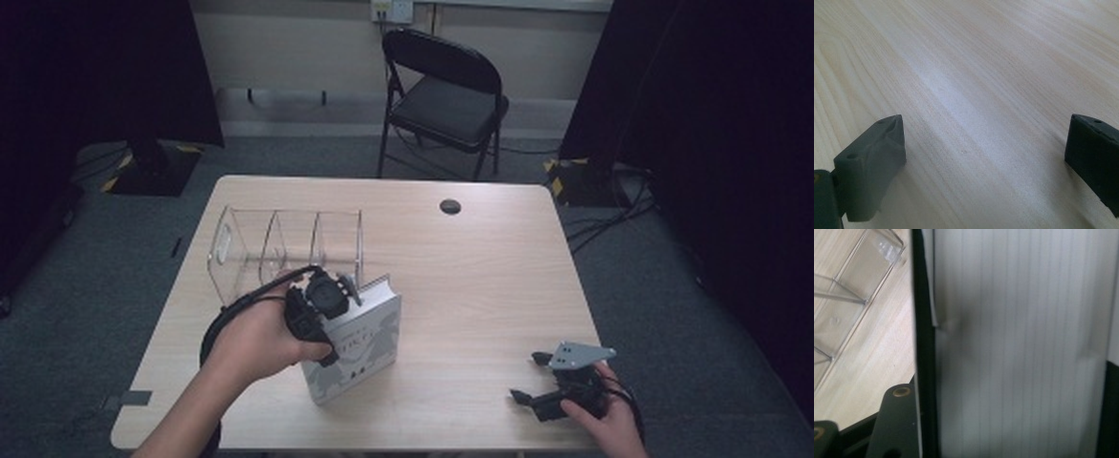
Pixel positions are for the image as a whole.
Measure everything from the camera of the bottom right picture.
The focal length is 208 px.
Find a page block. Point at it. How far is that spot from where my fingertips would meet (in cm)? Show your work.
Where the fingertips would meet: pixel (989, 357), depth ~ 11.4 cm
Page block: pixel (1016, 343), depth ~ 5.6 cm
Ahead = object depth - fingertip depth = 5.6 - 11.4 = -5.8 cm
Right of the fingertips ~ 0.2 cm
Down from the fingertips ~ -0.7 cm
Total distance = sqrt(ahead**2 + right**2 + down**2) = sqrt((-5.8)**2 + 0.2**2 + (-0.7)**2) = 5.8 cm
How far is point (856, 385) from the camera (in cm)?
25.4
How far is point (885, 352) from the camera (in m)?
0.249
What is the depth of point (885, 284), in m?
0.238
